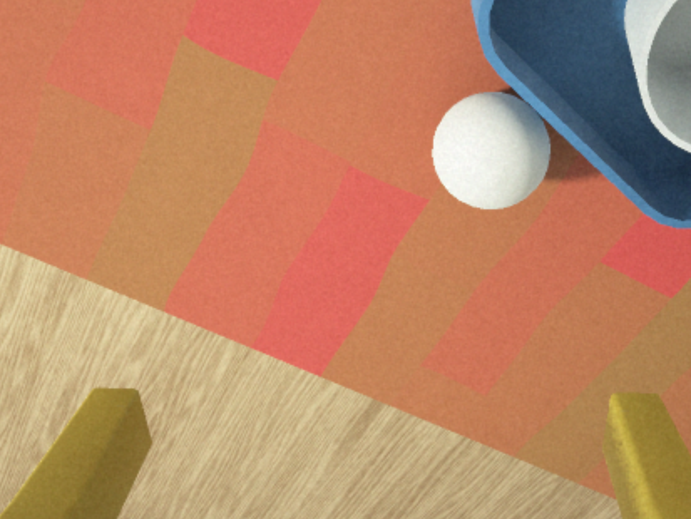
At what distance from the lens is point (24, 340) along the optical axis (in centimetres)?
160.3

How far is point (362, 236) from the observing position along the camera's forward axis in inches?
16.18

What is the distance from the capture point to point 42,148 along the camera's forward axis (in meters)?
0.399

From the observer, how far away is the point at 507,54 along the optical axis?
1.015ft

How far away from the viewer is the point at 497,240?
40.2 centimetres

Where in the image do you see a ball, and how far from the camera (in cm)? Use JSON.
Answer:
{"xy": [491, 149], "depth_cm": 30.6}
